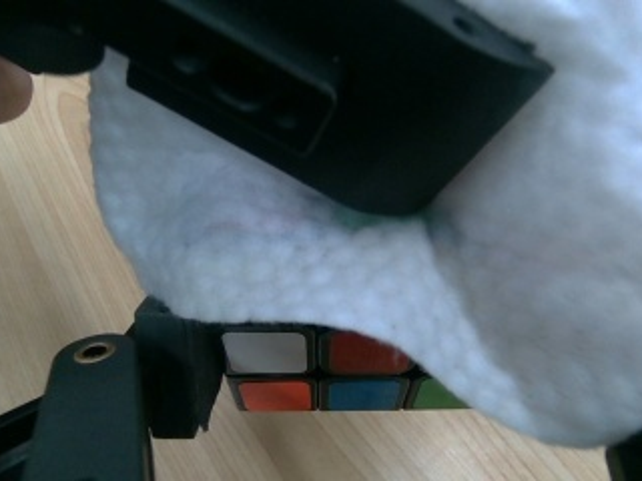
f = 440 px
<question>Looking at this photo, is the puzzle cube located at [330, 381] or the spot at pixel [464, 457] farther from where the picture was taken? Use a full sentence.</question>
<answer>Of the puzzle cube located at [330, 381] and the spot at pixel [464, 457], the camera is farther from the spot at pixel [464, 457].</answer>
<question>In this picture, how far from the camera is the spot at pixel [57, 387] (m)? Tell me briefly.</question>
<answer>The depth of the spot at pixel [57, 387] is 0.071 meters.</answer>
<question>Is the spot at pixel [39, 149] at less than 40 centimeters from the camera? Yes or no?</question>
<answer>yes</answer>
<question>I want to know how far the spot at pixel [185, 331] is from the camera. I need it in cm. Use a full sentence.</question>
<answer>The spot at pixel [185, 331] has a depth from the camera of 8.4 centimeters.</answer>
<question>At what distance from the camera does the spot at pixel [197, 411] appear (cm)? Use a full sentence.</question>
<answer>From where the picture was taken, the spot at pixel [197, 411] is about 9.0 centimeters away.</answer>
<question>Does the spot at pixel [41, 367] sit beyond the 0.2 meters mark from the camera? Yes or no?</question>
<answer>no</answer>
